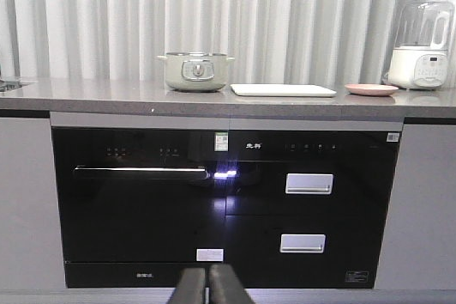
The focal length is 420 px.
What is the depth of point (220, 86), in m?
1.630
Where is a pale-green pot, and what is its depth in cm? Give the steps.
Position in the image: (195, 72)
Edges: (164, 71), (229, 73)
Apparent size = √((229 - 164)² + (73 - 71)²) = 65 px
Actual size ≈ 25.1 cm
Distance from the camera = focal length · actual size / apparent size = 420 · 25.1 / 65 = 162.2 cm
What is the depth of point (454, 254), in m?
1.625
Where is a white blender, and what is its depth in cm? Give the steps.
Position in the image: (422, 51)
Edges: (395, 40), (449, 48)
Apparent size = √((449 - 395)² + (48 - 40)²) = 55 px
Actual size ≈ 24.5 cm
Distance from the camera = focal length · actual size / apparent size = 420 · 24.5 / 55 = 187.1 cm
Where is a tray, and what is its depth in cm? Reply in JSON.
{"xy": [283, 89], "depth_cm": 168.5}
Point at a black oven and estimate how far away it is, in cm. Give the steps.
Position in the image: (141, 206)
Edges: (59, 207), (387, 209)
Apparent size = √((387 - 59)² + (209 - 207)²) = 328 px
Actual size ≈ 117.1 cm
Distance from the camera = focal length · actual size / apparent size = 420 · 117.1 / 328 = 149.9 cm
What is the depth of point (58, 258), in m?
1.561
